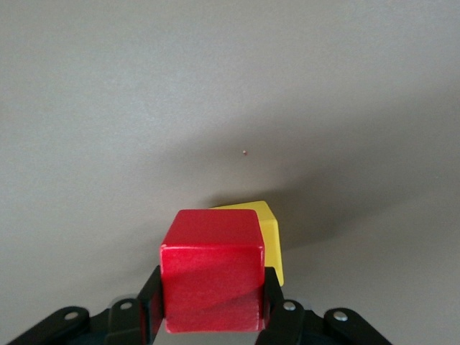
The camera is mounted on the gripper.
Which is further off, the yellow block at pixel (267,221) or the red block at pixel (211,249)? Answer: The yellow block
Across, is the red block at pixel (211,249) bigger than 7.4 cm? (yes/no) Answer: No
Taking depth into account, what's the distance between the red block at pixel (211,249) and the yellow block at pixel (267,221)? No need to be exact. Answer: 7 cm
